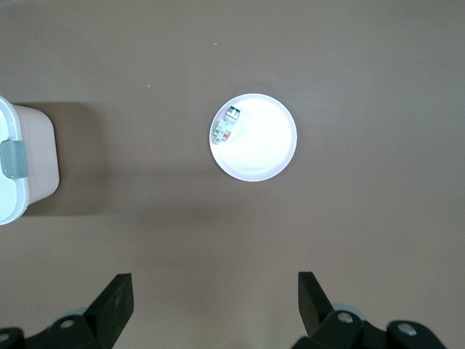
<question>What's the actual width across the plate at (259,148), in inches? Number only.</question>
<answer>7.3</answer>
